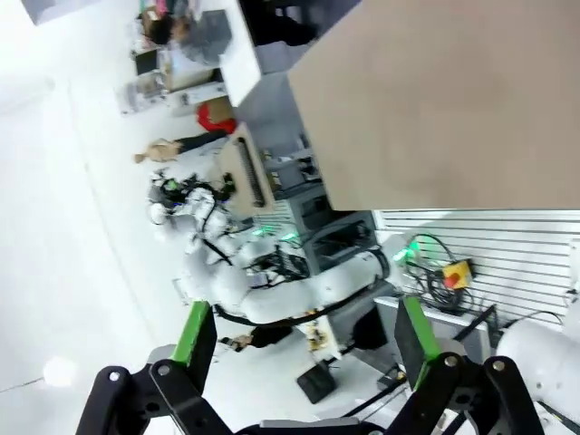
how far between point [237, 374] and point [309, 108]
A: 3.70 meters B: 1.68 meters

A

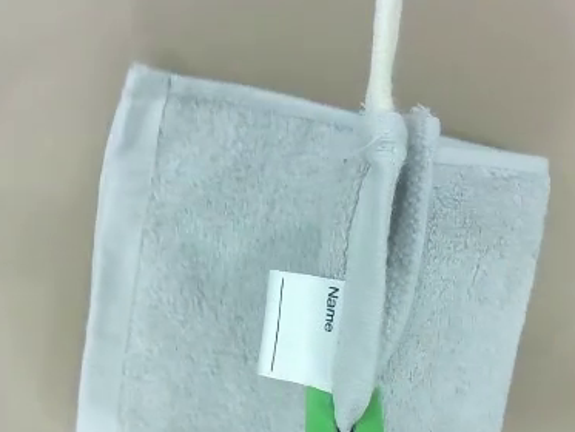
how far between point [13, 287] and point [557, 386]
A: 0.27 meters B: 0.13 meters C: 0.06 meters D: 0.03 meters

A

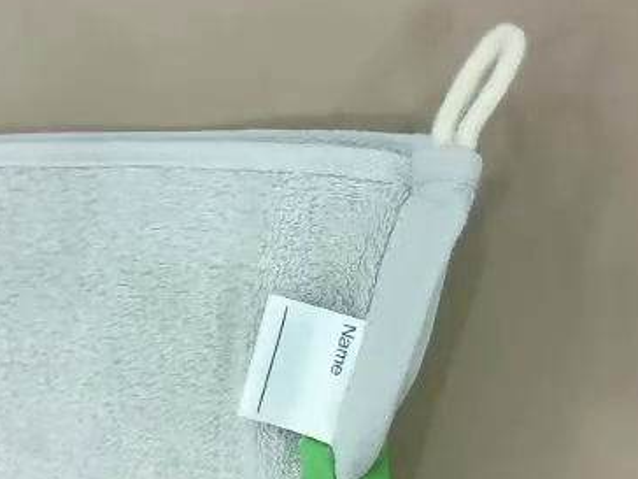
how far between point [269, 86] and point [237, 469]
A: 0.11 meters B: 0.21 meters C: 0.05 meters D: 0.03 meters

A

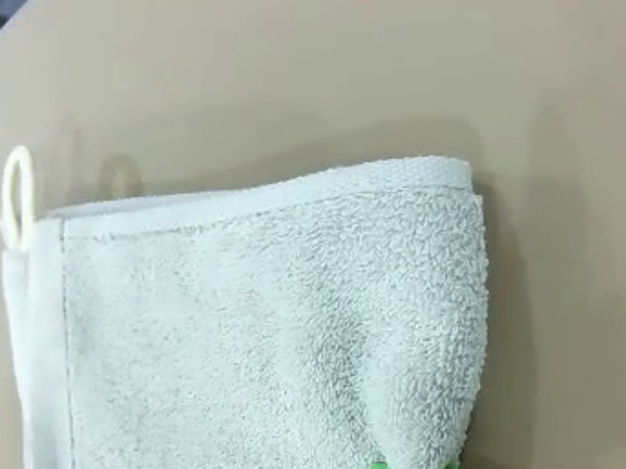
how far between point [214, 250] and point [584, 101]
A: 0.05 meters B: 0.03 meters C: 0.10 meters D: 0.19 meters

C

